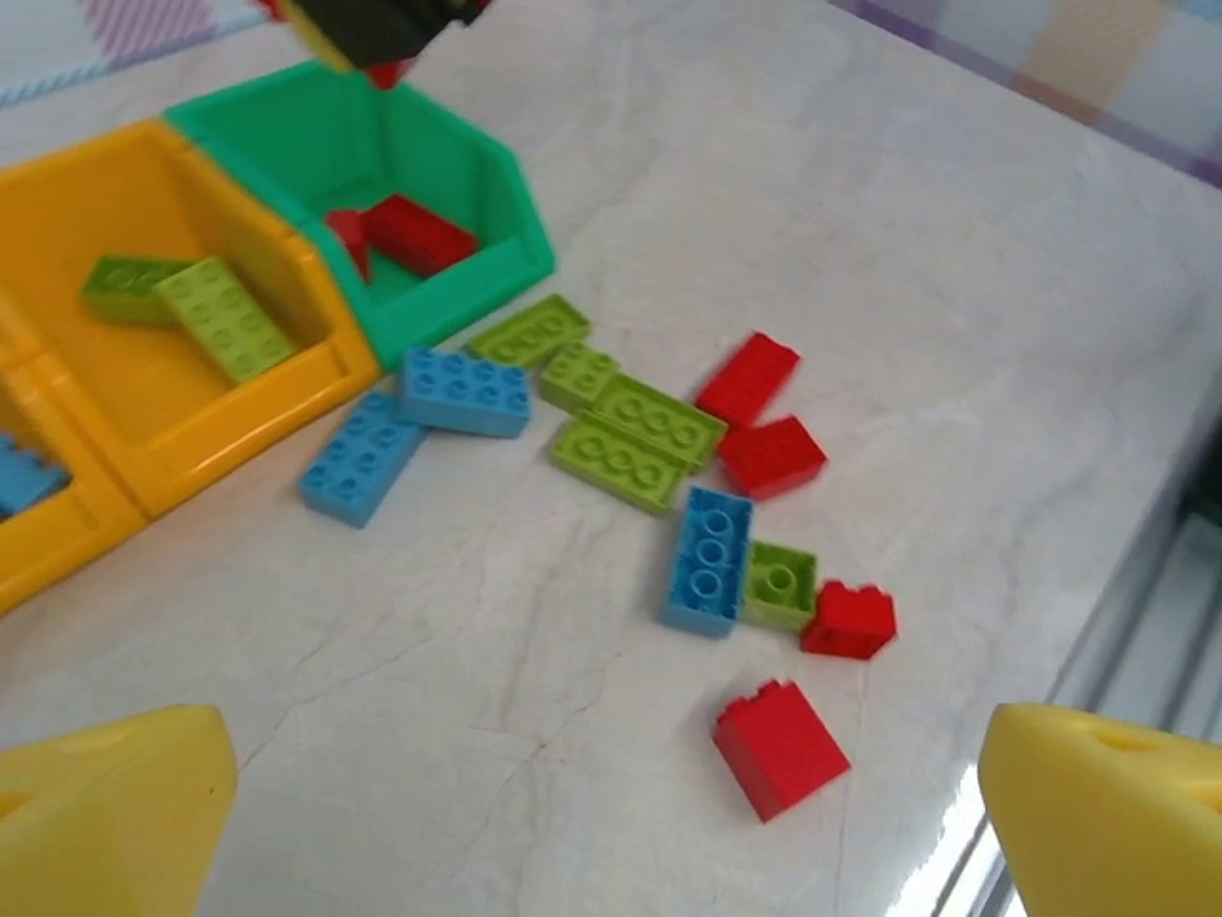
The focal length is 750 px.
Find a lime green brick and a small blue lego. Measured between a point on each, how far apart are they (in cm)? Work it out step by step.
Lime green brick: pixel (210, 300), depth ≈ 37.1 cm
Small blue lego: pixel (715, 533), depth ≈ 34.0 cm
Offset in the image plane ≈ 27.1 cm
Depth offset = 37.1 − 34.0 = 3.1 cm
Straight-line distance = √(offset in the image plane² + depth offset²) = √(27.1² + 3.1²) = 27.3 cm
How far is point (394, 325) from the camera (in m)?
0.368
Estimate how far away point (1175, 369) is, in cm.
47.0
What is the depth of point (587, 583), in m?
0.346
